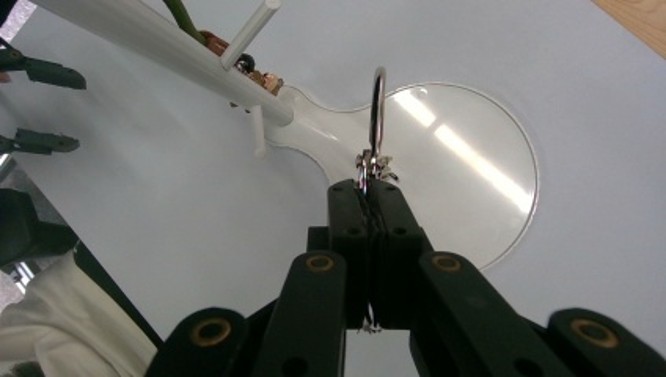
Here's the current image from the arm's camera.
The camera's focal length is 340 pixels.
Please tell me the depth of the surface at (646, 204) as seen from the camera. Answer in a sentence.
The depth is 26.7 cm.
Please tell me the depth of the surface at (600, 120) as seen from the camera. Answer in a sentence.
The depth is 27.2 cm.
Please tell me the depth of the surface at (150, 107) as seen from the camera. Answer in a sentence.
The depth is 35.5 cm.
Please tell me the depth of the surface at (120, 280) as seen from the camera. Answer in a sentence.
The depth is 37.0 cm.
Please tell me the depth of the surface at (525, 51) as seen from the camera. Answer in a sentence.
The depth is 28.2 cm.
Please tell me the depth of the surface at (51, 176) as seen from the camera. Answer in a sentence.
The depth is 38.3 cm.
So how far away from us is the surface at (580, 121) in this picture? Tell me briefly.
Approximately 27.5 cm.
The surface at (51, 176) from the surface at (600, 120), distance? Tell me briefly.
Somewhere around 54.7 cm.
